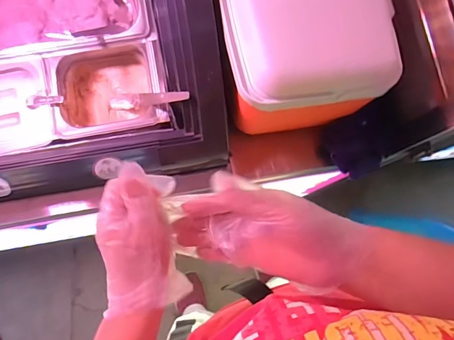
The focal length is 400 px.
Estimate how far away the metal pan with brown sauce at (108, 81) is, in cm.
68.1
